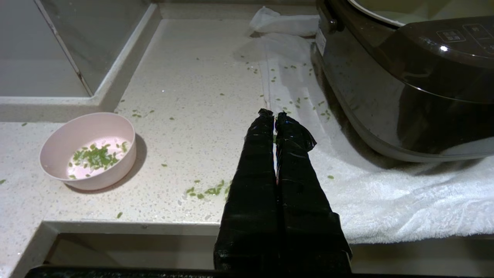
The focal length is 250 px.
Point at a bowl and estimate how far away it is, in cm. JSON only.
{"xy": [100, 179], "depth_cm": 31.3}
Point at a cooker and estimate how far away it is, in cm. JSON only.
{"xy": [405, 88], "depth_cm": 26.6}
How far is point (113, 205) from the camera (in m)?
0.324
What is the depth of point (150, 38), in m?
0.599
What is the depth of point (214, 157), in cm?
37.9
